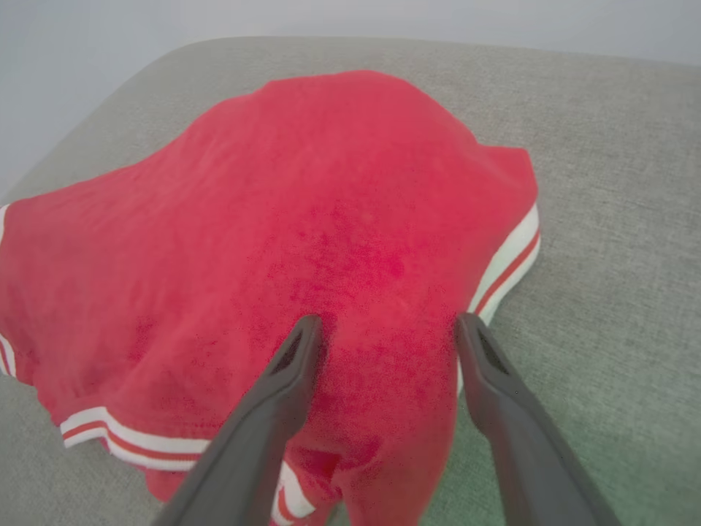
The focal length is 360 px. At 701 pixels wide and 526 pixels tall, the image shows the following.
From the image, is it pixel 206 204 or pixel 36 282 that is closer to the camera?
pixel 206 204

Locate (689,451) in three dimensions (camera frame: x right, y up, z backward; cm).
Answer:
(11.2, -6.3, -10.8)

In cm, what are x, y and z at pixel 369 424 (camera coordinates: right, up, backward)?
(0.5, -4.4, -9.9)

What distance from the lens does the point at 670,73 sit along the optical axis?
0.202 metres

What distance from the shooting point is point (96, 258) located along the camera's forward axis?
0.570 feet

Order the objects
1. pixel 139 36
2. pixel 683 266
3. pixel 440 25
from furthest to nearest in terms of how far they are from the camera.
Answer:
pixel 139 36, pixel 440 25, pixel 683 266

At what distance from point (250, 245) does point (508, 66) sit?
22.7 cm

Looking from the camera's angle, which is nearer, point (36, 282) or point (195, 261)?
point (195, 261)

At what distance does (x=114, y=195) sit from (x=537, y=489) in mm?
220

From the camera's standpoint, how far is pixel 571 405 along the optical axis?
12.6 centimetres

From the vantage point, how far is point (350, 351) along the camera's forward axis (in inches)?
4.07

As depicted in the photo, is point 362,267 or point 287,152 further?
point 287,152

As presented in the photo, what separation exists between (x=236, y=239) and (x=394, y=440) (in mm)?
90

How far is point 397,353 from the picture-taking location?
0.101 m

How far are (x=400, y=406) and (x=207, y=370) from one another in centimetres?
6.7

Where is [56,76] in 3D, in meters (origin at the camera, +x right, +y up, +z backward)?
(-0.597, 0.380, -0.759)

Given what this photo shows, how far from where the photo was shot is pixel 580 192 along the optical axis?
0.169 m

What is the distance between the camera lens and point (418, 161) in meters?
0.127

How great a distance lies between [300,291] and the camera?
4.66 inches

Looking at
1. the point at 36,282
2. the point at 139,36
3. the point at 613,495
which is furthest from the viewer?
the point at 139,36

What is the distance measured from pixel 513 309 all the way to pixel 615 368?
0.042 m

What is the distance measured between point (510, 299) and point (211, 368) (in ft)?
0.395

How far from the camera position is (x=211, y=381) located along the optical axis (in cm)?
12.4
